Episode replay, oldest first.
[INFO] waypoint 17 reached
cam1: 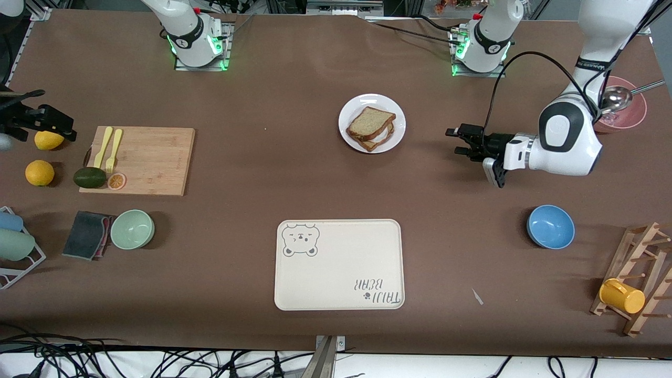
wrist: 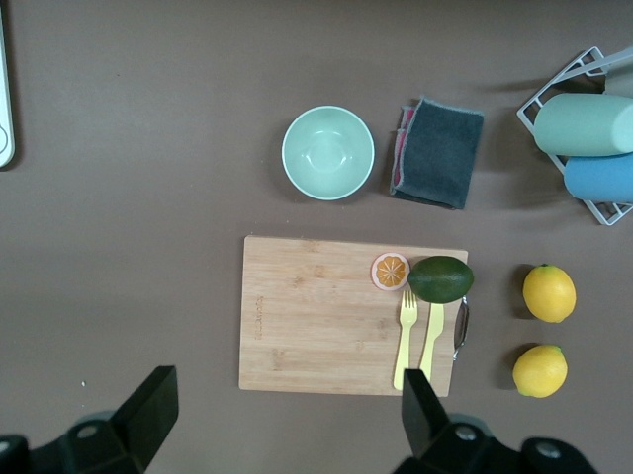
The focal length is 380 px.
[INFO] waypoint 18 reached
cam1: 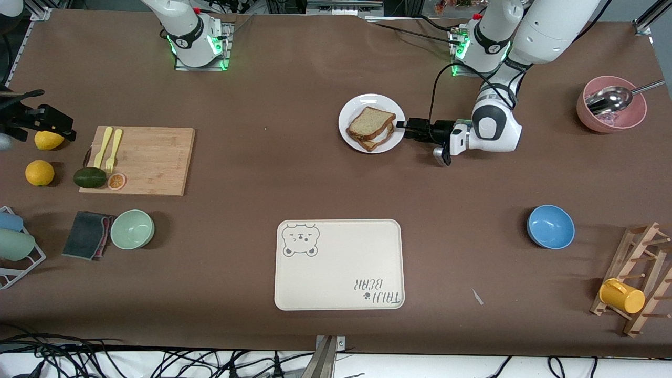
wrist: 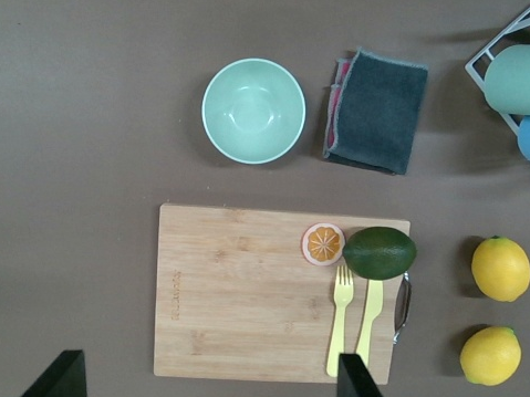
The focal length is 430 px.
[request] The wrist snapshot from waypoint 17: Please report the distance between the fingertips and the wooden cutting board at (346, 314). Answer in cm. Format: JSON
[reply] {"answer_cm": 41.7}
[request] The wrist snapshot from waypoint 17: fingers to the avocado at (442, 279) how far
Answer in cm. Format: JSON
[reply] {"answer_cm": 38.7}
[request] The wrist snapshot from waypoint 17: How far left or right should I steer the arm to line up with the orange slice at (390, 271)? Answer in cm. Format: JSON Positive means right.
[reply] {"right_cm": 11.9}
